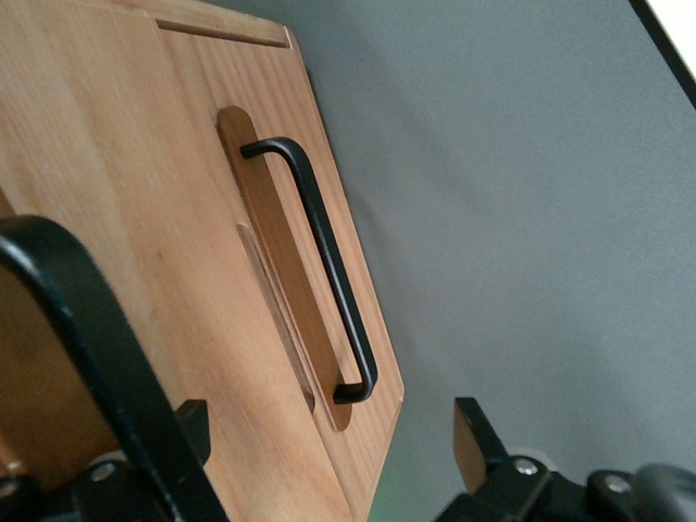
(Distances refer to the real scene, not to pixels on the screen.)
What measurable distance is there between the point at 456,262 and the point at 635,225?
0.131 metres

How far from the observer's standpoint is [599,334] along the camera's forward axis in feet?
1.108

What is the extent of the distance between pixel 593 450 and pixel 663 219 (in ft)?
0.733

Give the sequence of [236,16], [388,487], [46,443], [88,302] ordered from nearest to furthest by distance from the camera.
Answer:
1. [88,302]
2. [46,443]
3. [236,16]
4. [388,487]

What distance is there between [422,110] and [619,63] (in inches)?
5.06

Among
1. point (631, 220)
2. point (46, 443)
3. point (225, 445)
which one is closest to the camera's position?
point (46, 443)

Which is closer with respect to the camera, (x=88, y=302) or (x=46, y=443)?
(x=88, y=302)

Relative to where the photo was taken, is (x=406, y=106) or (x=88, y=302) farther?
(x=406, y=106)

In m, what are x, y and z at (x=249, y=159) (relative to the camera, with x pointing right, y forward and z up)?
(-0.054, 0.219, 0.053)

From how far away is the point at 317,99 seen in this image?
1.102 feet

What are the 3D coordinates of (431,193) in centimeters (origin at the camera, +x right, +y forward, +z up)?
(6.3, 33.7, 5.5)

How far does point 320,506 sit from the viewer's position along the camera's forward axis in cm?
22.7

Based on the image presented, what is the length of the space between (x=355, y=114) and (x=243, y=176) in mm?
154

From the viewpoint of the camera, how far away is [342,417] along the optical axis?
0.272 metres

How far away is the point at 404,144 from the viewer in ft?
1.078

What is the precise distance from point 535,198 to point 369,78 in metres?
0.155

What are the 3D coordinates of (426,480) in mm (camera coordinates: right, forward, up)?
(82, 464, -244)

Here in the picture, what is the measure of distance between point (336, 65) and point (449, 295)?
0.689 ft

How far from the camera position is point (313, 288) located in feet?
0.874

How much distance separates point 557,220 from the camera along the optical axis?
314 millimetres

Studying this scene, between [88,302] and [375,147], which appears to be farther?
[375,147]

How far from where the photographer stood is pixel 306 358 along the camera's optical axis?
9.51 inches

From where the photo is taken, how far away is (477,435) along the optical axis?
0.112m
